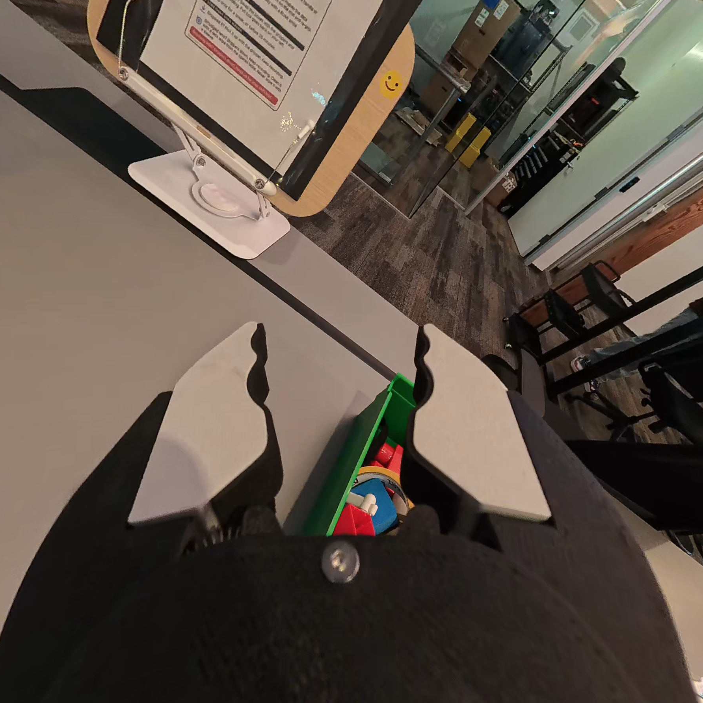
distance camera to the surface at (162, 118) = 1.667 m
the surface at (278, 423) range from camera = 0.390 m
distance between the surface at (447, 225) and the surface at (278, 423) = 3.238 m
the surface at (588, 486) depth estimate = 0.068 m
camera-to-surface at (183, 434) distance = 0.077 m
